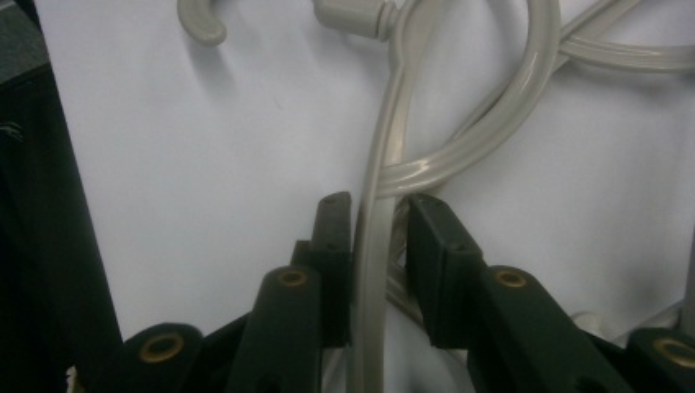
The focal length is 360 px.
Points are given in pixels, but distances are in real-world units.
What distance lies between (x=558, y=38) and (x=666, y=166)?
0.064 m

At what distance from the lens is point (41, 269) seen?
0.201 metres

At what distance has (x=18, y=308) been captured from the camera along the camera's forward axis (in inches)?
7.58

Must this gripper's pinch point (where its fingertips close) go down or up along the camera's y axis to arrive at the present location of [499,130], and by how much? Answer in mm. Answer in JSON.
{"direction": "up", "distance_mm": 24}

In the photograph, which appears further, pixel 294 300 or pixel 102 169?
pixel 102 169

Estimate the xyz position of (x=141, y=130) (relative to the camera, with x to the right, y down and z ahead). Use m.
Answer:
(-0.081, -0.026, 0.140)

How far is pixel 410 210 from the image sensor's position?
93mm

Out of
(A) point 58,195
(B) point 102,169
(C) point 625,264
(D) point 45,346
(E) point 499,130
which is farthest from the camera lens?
(A) point 58,195

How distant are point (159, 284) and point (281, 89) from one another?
0.276ft

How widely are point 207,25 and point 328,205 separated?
0.241 feet

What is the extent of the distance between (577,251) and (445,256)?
72 mm

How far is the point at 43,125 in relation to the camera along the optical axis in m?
0.240

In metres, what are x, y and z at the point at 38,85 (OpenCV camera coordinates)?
(-0.236, -0.085, 0.271)

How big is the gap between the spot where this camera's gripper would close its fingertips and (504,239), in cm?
4.5

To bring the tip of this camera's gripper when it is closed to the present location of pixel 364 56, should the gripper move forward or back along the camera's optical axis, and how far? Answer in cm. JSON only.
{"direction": "forward", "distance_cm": 2.6}

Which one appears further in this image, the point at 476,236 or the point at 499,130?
the point at 476,236

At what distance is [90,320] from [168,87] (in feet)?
0.462

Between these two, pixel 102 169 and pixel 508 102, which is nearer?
pixel 508 102

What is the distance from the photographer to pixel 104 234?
0.131 meters

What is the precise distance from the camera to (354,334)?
0.275 ft

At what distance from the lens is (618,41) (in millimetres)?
131

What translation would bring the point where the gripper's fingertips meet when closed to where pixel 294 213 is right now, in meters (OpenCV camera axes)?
(-0.028, 0.000, 0.014)

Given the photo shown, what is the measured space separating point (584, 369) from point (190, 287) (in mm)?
116

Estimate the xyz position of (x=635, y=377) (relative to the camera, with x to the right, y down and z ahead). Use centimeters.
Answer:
(4.4, 2.8, 5.4)

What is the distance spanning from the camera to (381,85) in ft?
0.444

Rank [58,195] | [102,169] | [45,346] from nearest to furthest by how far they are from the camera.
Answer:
[102,169], [45,346], [58,195]

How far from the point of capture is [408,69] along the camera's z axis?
9.6 cm
